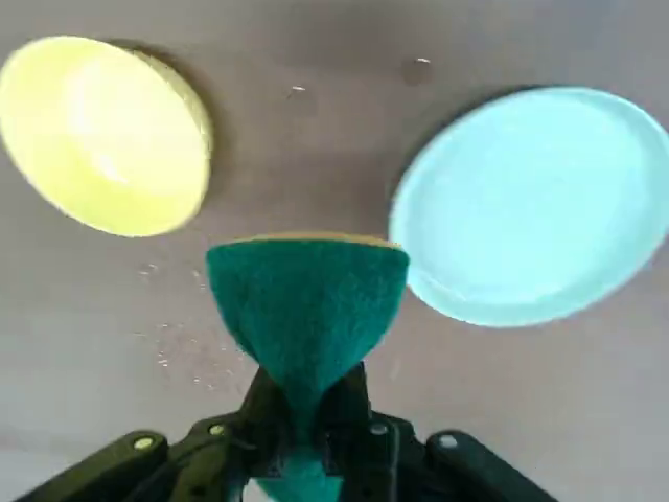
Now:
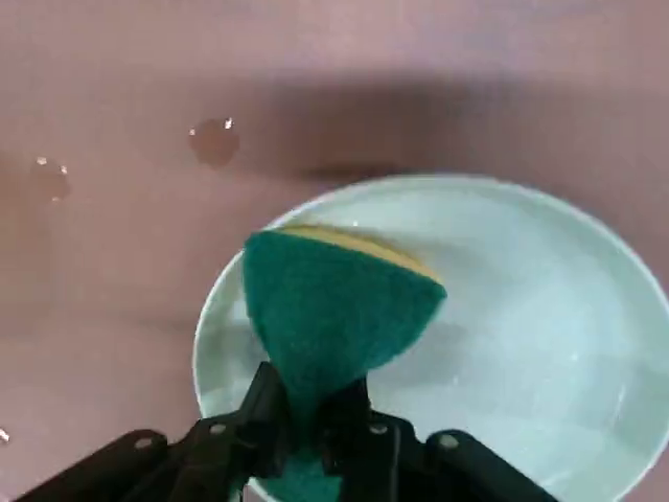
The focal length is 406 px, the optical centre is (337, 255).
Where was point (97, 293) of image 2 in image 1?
[317, 174]
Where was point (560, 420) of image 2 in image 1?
[602, 236]
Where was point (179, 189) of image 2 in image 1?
[388, 102]
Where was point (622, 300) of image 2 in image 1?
[650, 156]
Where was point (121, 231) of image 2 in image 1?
[343, 131]
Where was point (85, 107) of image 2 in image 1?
[335, 50]
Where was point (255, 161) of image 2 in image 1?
[441, 82]
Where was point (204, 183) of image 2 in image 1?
[405, 97]
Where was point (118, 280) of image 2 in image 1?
[334, 165]
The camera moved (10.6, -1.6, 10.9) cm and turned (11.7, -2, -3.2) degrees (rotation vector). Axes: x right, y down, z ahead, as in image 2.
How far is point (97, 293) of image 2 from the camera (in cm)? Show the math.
In image 1: (317, 174)
Lens distortion: small
Corrected for the turn = (317, 174) rotated by (-11.7, 2, 3.2) degrees = (334, 257)
Disparity in x = 334 − 97 = 237 px
Pixels from centre = 334 − 337 = -3 px
Depth = (focal length × move right − pixels from centre × move ahead) / disparity = (406 × 10.6 − (-3) × 10.9) / 237 = (4303.6 − (-32.7)) / 237 = 4336.3 / 237 = 18.3 cm
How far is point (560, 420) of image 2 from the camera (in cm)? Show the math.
In image 1: (602, 236)
Lens distortion: small
Corrected for the turn = (602, 236) rotated by (-11.7, 2, 3.2) degrees = (625, 336)
Disparity in y = 336 − 420 = -84 px
Pixels from centre = 336 − 255 = 81 px
Depth = (focal length × move down − pixels from centre × move ahead) / disparity = (406 × (-1.6) − 81 × 10.9) / (-84) = (-649.6 − 882.9) / (-84) = -1532.5 / (-84) = 18.2 cm
